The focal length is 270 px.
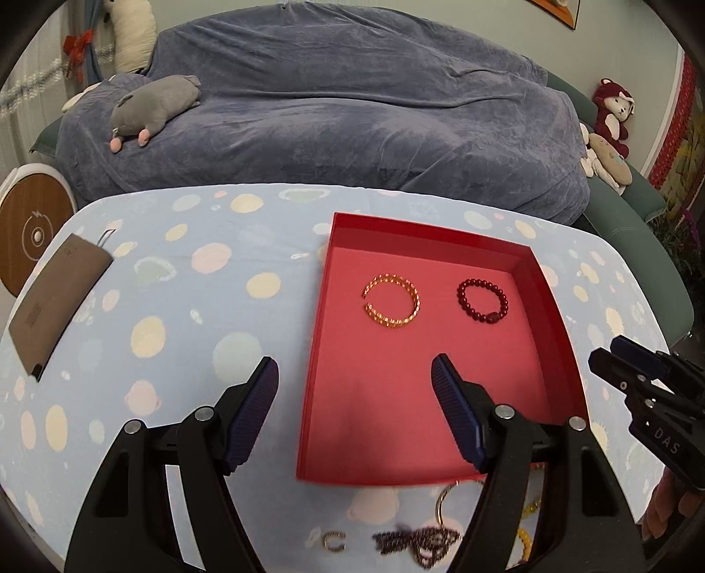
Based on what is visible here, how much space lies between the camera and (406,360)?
23.0 centimetres

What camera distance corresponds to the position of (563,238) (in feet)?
1.346

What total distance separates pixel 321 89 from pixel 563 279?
1.068 meters

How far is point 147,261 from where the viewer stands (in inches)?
10.42

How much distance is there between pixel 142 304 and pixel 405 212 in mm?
356

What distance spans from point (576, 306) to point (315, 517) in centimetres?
41.4

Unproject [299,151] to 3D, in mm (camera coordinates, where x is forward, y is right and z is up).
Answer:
(698, -153, 387)

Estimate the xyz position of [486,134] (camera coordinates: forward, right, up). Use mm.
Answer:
(820, 505, 576)

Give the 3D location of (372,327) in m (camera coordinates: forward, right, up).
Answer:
(0.247, 0.017, -0.037)

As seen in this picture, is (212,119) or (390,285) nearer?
(390,285)

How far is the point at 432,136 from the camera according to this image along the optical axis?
0.747 metres

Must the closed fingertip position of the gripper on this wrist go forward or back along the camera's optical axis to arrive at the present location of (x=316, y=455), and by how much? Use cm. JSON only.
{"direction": "forward", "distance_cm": 4.1}

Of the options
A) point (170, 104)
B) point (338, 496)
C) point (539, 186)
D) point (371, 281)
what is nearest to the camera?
point (338, 496)

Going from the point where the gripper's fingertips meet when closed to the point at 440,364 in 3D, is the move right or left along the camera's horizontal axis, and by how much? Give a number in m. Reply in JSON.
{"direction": "right", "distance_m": 0.036}

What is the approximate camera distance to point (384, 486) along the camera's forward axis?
161 millimetres

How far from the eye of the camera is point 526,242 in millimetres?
374

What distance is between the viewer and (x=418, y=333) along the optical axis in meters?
0.248

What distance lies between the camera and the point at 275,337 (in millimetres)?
231

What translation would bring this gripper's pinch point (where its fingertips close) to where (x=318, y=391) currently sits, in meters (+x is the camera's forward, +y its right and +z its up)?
(0.073, -0.028, -0.048)

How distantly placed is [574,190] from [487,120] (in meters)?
0.483

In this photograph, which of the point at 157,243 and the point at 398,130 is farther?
the point at 398,130

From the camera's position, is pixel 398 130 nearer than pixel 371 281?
No

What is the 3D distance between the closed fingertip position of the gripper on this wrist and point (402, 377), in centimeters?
10.7

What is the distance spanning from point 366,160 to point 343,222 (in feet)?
1.807

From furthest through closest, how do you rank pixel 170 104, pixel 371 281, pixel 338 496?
pixel 170 104, pixel 371 281, pixel 338 496

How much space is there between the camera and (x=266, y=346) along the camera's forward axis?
0.225m

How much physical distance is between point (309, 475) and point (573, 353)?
25.6 cm
